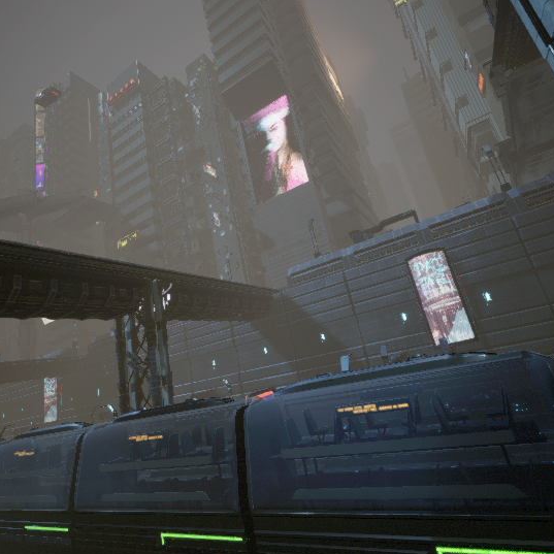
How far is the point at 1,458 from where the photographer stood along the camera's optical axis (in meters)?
18.0

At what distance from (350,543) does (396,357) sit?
1418cm

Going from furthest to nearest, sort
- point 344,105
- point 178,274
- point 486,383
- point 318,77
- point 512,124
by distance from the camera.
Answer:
point 344,105, point 318,77, point 512,124, point 486,383, point 178,274

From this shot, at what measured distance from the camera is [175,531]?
10569 mm

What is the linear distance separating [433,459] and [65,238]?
3231 inches

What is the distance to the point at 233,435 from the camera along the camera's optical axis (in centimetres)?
1028

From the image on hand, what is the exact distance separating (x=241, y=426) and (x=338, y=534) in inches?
151

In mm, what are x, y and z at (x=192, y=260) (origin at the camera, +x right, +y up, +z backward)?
(-13073, 2676, -51017)

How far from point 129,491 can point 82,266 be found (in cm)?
1038

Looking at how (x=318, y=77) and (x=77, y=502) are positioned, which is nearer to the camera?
(x=77, y=502)

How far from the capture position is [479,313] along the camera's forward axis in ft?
73.1

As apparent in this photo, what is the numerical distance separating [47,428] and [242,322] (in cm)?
1714

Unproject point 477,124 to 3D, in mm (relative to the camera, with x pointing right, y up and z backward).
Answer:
(25604, 19609, -41340)

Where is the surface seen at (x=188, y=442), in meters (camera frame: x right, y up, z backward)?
(-3.09, -5.72, -11.77)

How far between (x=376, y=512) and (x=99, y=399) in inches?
1631

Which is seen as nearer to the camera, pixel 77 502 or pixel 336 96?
pixel 77 502

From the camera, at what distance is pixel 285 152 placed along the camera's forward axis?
66419 mm

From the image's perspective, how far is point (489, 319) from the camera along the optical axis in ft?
71.5

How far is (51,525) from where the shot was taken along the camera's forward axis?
1365cm

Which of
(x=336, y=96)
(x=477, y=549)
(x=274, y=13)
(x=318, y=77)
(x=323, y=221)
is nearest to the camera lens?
(x=477, y=549)

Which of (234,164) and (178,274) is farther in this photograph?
(234,164)

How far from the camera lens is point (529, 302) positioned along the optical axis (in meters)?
21.0

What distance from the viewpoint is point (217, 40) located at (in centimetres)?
5028
